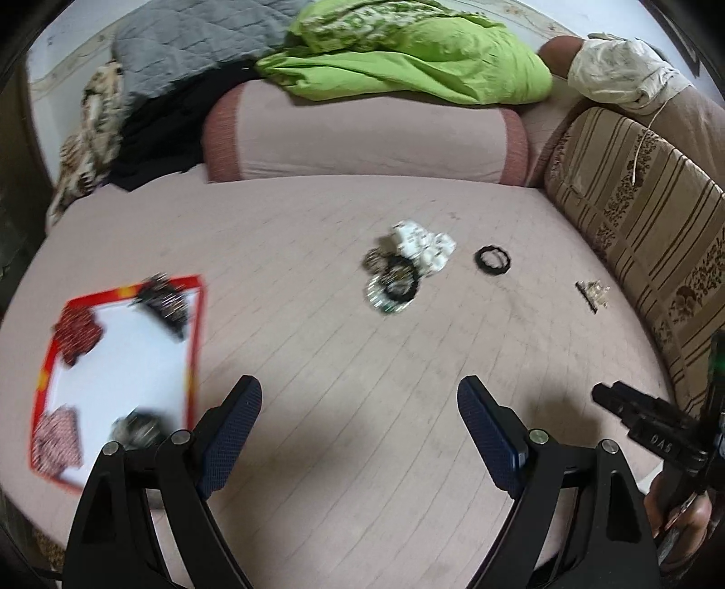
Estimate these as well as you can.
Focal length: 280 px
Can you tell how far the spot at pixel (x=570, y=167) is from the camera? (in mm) Estimated at 489 mm.
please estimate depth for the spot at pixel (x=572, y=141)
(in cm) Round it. About 46 cm.
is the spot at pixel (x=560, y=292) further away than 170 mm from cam Yes.
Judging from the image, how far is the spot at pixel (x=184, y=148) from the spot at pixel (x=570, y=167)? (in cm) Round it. That's roughly 96 cm.
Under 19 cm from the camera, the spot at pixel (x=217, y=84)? No.
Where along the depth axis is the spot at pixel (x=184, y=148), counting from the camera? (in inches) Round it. The spot at pixel (x=184, y=148) sits about 20 in away.
